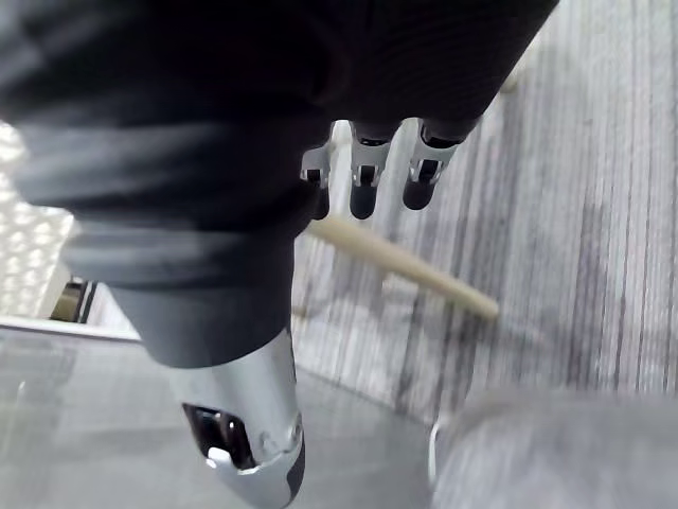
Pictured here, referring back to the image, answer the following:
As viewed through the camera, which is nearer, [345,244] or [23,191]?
[23,191]

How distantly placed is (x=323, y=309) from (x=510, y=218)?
37.3cm

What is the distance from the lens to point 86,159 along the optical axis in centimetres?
4.3

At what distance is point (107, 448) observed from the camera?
0.773 feet

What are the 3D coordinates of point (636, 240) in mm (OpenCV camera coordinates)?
(310, -26, 322)

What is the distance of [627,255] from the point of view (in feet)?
1.064

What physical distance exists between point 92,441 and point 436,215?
18.94 inches

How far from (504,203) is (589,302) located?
0.521 ft

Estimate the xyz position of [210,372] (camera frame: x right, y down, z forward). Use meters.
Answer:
(-0.022, 0.019, 0.058)

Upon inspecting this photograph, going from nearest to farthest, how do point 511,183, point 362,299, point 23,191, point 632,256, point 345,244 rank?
1. point 23,191
2. point 345,244
3. point 632,256
4. point 511,183
5. point 362,299

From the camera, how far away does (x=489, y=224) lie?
43.8 centimetres

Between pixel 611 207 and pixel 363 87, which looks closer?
pixel 363 87

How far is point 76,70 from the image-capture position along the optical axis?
0.118 ft

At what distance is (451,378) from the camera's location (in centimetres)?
42.3

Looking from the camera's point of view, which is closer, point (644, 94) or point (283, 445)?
point (283, 445)

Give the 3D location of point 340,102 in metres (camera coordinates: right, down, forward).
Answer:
(0.002, -0.033, 0.065)

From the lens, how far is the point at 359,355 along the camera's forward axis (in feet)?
1.797

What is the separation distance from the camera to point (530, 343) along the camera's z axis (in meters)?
0.368

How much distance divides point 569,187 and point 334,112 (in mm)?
427

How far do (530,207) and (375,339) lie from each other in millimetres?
293

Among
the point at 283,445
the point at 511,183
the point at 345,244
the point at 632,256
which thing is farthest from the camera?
the point at 511,183

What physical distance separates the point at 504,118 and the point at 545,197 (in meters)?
0.145

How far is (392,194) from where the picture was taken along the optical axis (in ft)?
1.924
